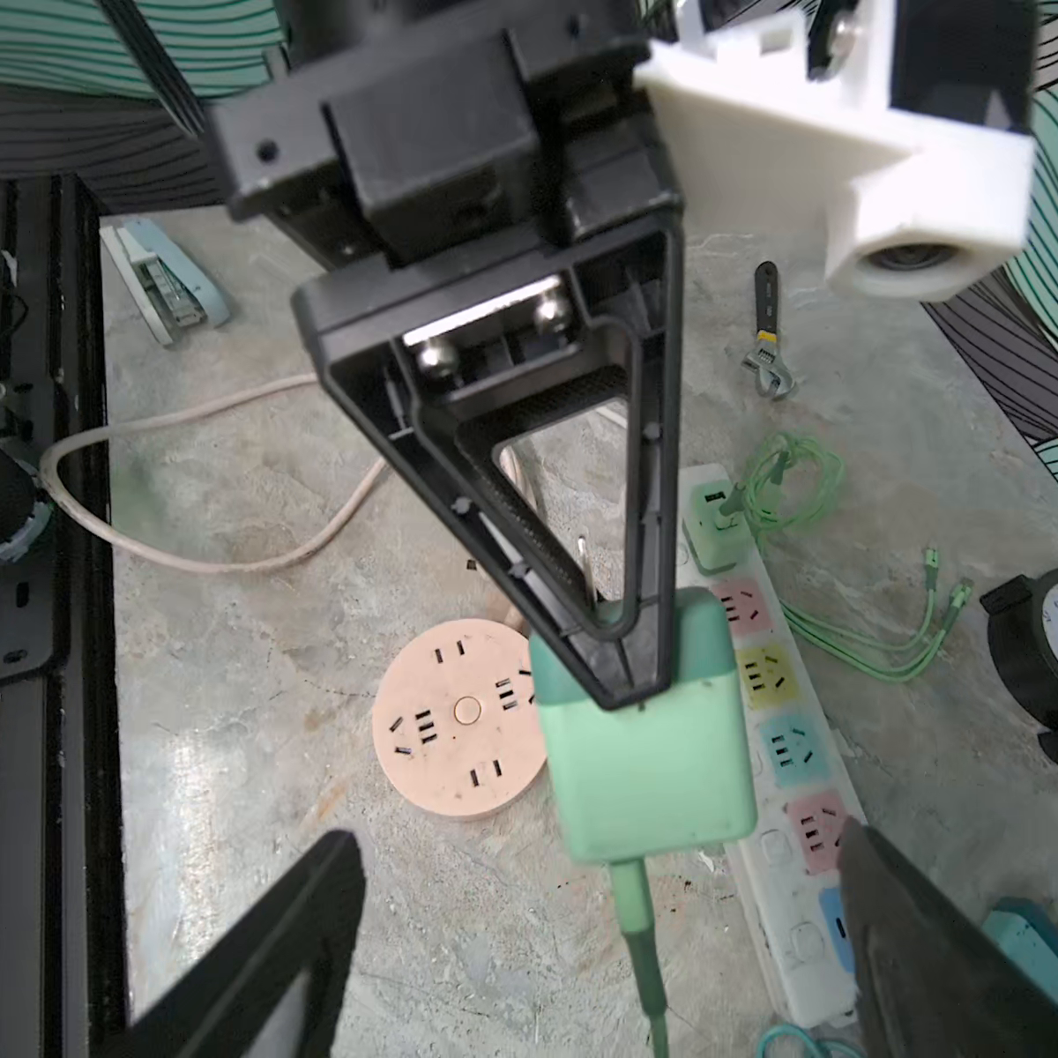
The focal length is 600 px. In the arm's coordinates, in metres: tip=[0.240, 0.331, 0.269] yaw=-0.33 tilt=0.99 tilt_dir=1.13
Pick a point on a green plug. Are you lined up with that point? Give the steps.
Green plug: pixel (644, 760)
Where the gripper would land, going straight down: (565, 865)
Error right in the picture ≈ 0.013 m
Error up in the picture ≈ 0.016 m
Picture right, in the arm's axes = (cos(yaw), sin(yaw)) = (cos(-0.33), sin(-0.33)) = (0.946, -0.324)
Picture up, in the arm's axes = (-sin(yaw), cos(yaw)) = (0.324, 0.946)
Move = error right * picture right + error up * picture up = 0.013 * (0.946, -0.324) + 0.016 * (0.324, 0.946) = (0.017, 0.011) m
Goal = tip + move = (0.240, 0.331) + (0.017, 0.011) = (0.257, 0.342) m
Distance to move = sqrt(0.017^2 + 0.011^2) = 0.02025 m
Lined up (within 0.02 m)? 0.02025 >= 0.02, so no
